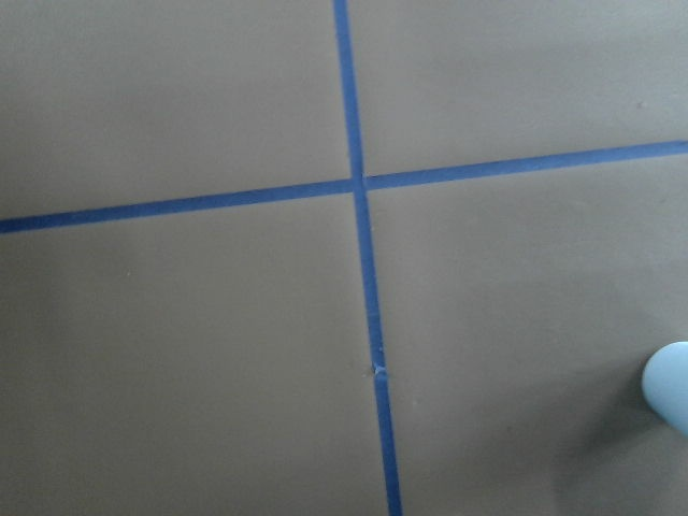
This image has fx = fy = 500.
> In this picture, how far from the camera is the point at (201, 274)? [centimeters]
about 35.7 centimeters
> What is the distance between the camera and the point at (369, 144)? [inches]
about 14.0 inches
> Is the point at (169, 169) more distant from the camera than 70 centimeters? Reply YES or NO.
NO
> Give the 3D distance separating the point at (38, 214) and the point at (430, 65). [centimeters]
about 29.9 centimeters
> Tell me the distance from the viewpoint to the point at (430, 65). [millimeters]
about 356 millimeters
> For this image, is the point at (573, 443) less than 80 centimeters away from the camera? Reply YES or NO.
YES
